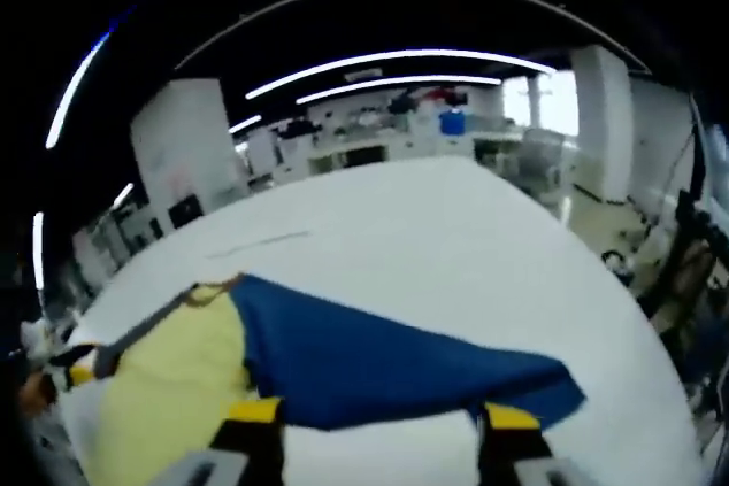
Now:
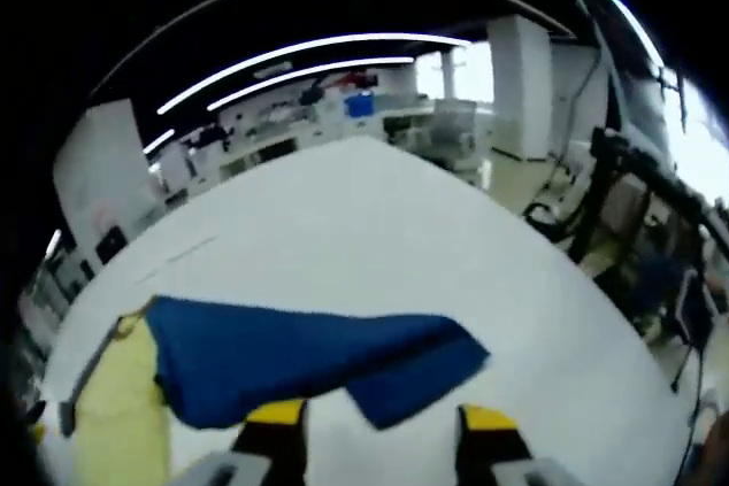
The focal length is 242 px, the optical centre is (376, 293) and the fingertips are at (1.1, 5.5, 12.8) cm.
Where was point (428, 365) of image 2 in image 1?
[538, 401]
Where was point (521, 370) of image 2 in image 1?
[604, 417]
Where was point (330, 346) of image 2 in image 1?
[457, 372]
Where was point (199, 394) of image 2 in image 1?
[297, 390]
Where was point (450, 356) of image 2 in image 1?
[553, 396]
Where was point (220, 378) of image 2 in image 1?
[326, 378]
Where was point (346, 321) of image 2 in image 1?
[476, 349]
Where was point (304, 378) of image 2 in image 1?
[424, 398]
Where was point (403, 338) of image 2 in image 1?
[522, 375]
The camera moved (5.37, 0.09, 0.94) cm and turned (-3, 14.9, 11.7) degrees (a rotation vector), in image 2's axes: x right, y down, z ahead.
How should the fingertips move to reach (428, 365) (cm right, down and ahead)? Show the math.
Same point in image 1: (538, 401)
Lens distortion: too large to triangulate
Depth by eye ≈ 14.7 cm
Right of the camera ≈ 3.3 cm
Down from the camera ≈ 4.6 cm
Offset = (right, down, depth) - fingertips = (3.3, 4.6, 14.7) - (1.1, 5.5, 12.8) = (2.2, -0.9, 1.9) cm
Would the fingertips close on that exact spot? no
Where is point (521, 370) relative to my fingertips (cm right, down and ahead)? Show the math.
Same point in image 1: (604, 417)
Lens distortion: too large to triangulate
Depth by eye ≈ 13.3 cm
Right of the camera ≈ 9.5 cm
Down from the camera ≈ 5.1 cm
Offset = (right, down, depth) - fingertips = (9.5, 5.1, 13.3) - (1.1, 5.5, 12.8) = (8.4, -0.4, 0.5) cm
Would the fingertips close on that exact spot? no
